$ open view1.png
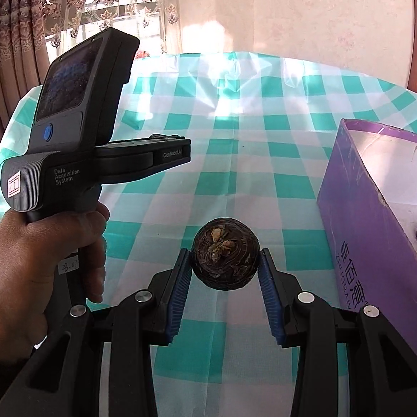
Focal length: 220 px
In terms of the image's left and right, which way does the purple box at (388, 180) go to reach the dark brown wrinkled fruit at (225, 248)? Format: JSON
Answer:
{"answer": "left"}
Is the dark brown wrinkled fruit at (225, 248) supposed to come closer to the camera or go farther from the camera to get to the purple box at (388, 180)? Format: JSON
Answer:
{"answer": "farther"}
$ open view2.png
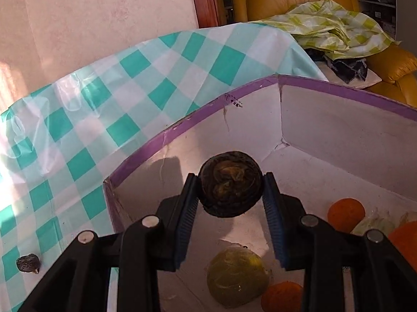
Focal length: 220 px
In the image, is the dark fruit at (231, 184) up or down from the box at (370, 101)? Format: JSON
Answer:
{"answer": "down"}
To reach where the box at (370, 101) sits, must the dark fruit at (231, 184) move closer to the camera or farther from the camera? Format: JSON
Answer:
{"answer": "farther"}
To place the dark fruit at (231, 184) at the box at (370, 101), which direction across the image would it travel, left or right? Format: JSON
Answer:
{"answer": "right"}
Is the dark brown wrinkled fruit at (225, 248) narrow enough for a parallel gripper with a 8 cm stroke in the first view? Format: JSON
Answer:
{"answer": true}
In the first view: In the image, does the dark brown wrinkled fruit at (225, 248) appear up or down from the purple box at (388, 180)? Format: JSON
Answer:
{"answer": "down"}
